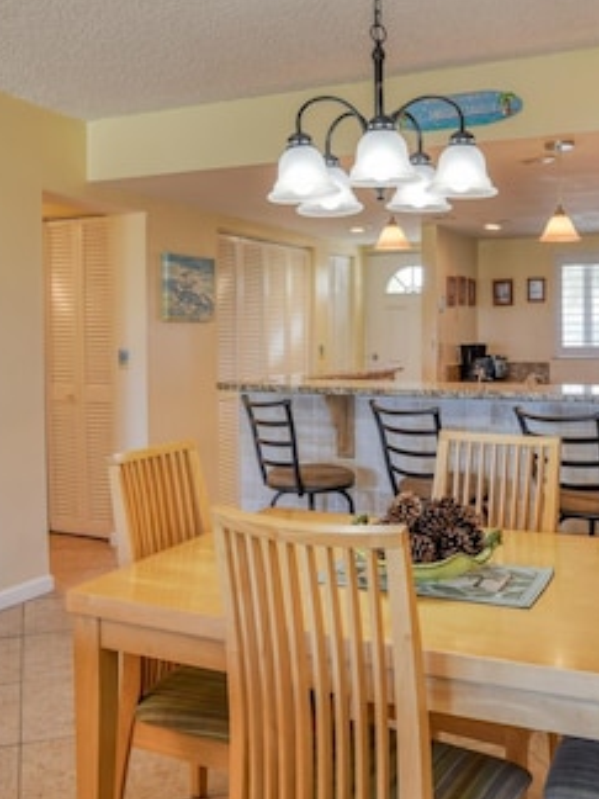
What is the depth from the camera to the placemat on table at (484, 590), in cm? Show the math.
Edge pixels: (415, 580), (546, 589)
True span across the line of sight ≈ 27.3 cm
Span in pixels = √((546 − 415)² + (589 − 580)²) = 131 px
Focal length ≈ 840 px
Depth = focal length × true span ÷ span in pixels = 840 × 27.3 ÷ 131 = 175.1 cm
